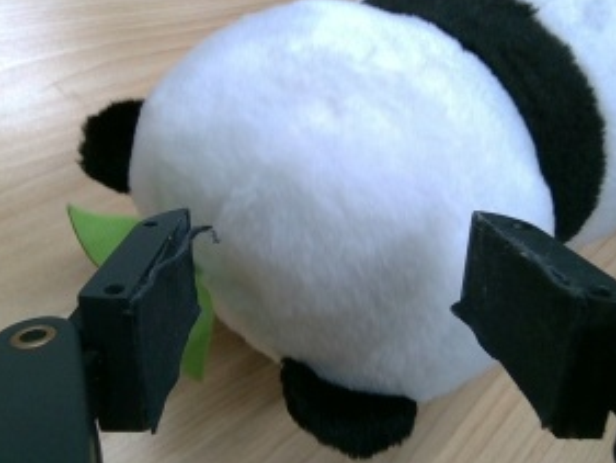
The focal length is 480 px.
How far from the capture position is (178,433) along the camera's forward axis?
0.160 meters

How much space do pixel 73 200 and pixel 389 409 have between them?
0.155 metres

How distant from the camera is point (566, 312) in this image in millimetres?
72

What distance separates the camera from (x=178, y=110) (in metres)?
0.119

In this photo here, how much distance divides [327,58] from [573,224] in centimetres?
10.6

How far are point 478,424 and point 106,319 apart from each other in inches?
6.98

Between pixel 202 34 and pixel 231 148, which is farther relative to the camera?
pixel 202 34

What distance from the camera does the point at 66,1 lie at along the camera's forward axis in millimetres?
279

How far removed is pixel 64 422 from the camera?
0.166 ft

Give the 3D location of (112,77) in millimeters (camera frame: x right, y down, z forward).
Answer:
(-106, -83, 252)

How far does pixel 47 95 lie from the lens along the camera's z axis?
0.759ft

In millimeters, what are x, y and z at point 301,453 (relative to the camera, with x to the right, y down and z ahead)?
(-3, 80, 170)

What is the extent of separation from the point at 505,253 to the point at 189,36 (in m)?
0.266

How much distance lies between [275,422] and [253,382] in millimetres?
16

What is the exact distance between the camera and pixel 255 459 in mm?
163

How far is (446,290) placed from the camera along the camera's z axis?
0.395 ft

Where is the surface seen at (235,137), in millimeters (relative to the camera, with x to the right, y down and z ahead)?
(-17, -22, 113)

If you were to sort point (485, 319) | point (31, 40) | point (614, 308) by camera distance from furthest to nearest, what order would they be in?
point (31, 40) → point (485, 319) → point (614, 308)

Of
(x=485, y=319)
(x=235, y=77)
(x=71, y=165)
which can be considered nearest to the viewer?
(x=485, y=319)

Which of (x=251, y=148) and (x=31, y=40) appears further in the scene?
(x=31, y=40)

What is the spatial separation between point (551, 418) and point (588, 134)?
0.110 m

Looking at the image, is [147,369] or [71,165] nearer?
[147,369]

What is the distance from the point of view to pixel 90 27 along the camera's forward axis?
0.892ft
